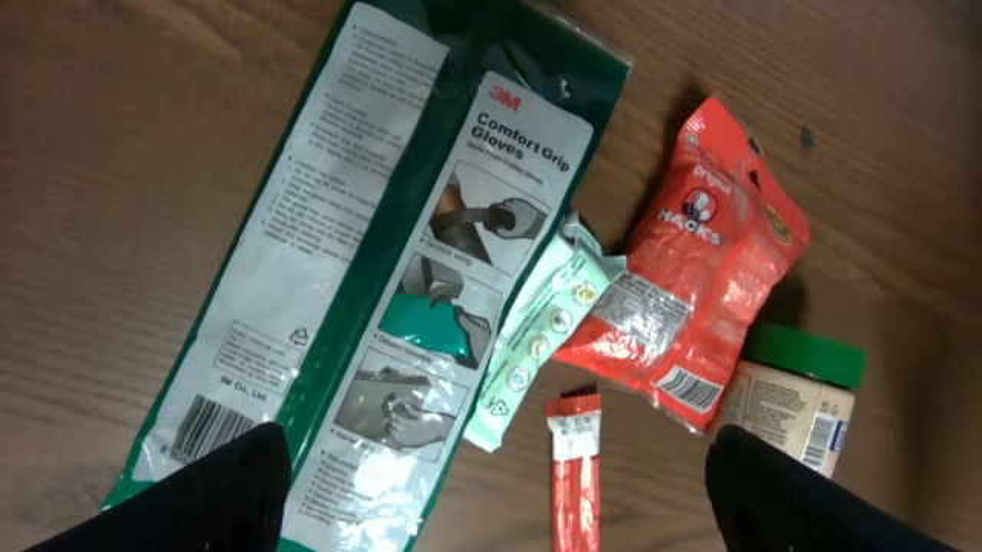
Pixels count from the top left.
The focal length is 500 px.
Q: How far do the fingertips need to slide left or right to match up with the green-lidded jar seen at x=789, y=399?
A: About 15.8cm right, I think.
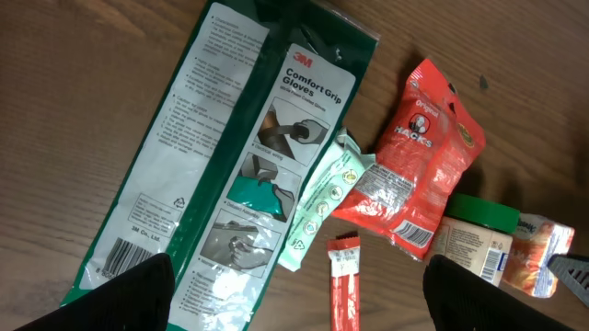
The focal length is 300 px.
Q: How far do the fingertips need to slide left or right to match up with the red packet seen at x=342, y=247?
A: About 4.4cm right, I think.
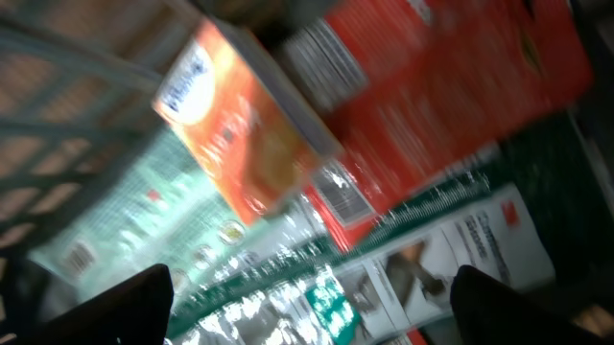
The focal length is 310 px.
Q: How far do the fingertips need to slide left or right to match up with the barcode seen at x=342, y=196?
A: About 1.7cm right, I think.
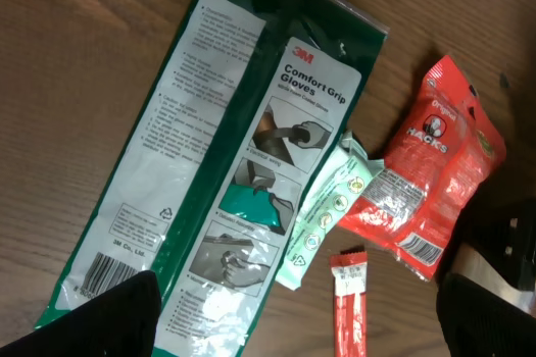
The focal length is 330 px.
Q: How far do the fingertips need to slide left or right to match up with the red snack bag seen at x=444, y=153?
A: About 11.8cm right, I think.
